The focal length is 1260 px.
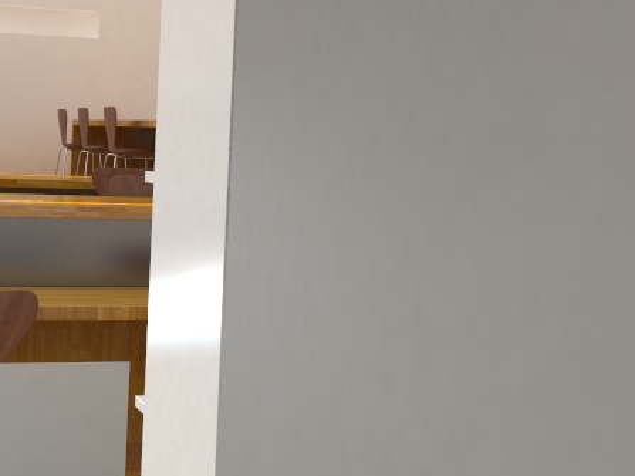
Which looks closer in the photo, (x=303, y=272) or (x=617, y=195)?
(x=617, y=195)

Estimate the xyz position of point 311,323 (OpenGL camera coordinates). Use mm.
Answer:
(-6, -80, -1202)

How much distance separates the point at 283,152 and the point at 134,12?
1072 cm

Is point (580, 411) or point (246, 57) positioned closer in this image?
point (580, 411)

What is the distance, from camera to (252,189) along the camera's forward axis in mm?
1371

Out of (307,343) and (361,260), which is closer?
(361,260)

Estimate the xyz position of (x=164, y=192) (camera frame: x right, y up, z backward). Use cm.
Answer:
(-21, 6, -173)

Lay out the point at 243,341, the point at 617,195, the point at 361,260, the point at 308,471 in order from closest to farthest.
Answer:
the point at 617,195, the point at 361,260, the point at 308,471, the point at 243,341

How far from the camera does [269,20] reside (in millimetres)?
1327

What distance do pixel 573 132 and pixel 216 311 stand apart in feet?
2.51

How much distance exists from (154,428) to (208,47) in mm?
546

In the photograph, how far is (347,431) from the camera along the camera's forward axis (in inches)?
44.1

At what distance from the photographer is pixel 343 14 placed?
3.74ft

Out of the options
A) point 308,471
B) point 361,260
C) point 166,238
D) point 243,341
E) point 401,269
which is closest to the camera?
point 401,269

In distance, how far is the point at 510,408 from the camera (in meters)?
0.87

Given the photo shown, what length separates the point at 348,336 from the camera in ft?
3.68

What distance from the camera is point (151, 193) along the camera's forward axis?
584 centimetres

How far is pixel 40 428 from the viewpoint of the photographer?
9.54 ft

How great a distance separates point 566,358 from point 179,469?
3.00 ft

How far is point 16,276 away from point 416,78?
156 inches

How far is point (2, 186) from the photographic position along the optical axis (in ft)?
23.1

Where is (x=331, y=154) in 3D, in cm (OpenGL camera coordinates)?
(1, 8, -116)

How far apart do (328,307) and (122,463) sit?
1942mm
